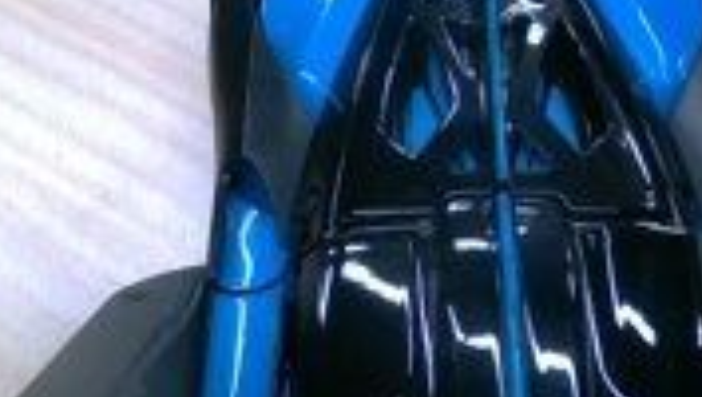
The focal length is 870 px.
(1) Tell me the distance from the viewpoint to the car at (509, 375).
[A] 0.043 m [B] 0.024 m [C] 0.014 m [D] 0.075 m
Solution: [D] 0.075 m
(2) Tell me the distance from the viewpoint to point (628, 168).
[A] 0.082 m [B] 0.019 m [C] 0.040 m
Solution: [A] 0.082 m
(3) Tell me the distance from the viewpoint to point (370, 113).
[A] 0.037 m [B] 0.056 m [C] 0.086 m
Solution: [C] 0.086 m
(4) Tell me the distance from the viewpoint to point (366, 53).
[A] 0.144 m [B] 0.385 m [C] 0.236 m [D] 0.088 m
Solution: [D] 0.088 m
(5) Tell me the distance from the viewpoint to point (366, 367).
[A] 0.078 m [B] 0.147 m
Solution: [A] 0.078 m
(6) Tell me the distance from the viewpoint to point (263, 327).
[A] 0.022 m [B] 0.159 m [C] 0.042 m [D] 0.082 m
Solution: [D] 0.082 m
